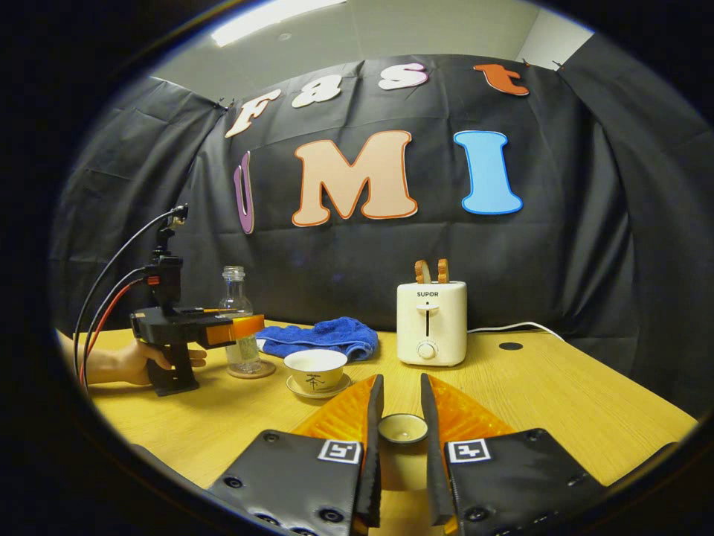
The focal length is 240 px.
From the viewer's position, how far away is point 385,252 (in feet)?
2.103

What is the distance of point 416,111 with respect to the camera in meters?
0.587

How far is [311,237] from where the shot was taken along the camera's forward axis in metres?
0.713

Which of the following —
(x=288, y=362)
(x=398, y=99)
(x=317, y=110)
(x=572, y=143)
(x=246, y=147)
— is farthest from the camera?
(x=246, y=147)

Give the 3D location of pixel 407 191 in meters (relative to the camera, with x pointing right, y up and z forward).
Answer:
(0.130, 0.238, 0.605)

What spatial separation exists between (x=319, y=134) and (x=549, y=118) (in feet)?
2.556

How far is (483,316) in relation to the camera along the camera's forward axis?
551mm

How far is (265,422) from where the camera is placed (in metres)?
0.216

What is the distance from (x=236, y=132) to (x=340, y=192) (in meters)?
0.819

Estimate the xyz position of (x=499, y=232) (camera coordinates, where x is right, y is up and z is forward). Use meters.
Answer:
(0.357, 0.107, 0.515)

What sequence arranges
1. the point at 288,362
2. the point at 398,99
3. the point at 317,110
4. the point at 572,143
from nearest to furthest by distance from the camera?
the point at 288,362, the point at 572,143, the point at 398,99, the point at 317,110

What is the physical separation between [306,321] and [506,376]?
2.115 ft

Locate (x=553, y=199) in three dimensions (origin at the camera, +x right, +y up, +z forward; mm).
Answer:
(504, 216, 438)

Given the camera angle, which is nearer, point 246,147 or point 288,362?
point 288,362

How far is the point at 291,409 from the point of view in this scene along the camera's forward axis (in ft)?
0.841

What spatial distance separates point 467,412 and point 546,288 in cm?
58.4

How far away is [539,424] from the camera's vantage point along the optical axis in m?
0.144

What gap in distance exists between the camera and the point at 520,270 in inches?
19.47

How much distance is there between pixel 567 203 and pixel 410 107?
0.589 m

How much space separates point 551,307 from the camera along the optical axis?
1.515 ft

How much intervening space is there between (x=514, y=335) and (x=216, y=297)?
1124 millimetres

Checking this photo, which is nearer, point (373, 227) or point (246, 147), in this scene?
point (373, 227)
